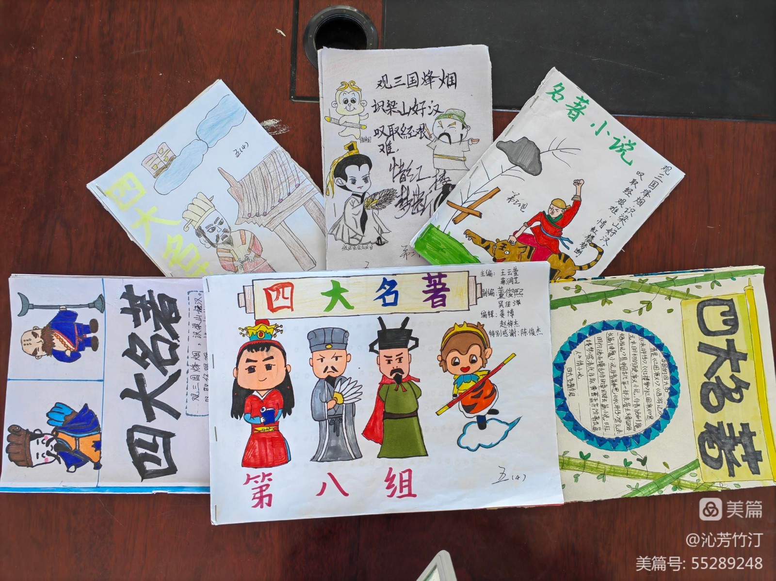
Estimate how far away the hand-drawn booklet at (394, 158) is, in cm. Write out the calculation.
Opposite edges: (404, 49), (404, 265)
Real size ≈ 19.0 cm
Size in the image = 265 - 49 = 216 px
Focal length ≈ 610 px
Depth = focal length * real size / size in the image = 610 * 19.0 / 216 = 53.7 cm
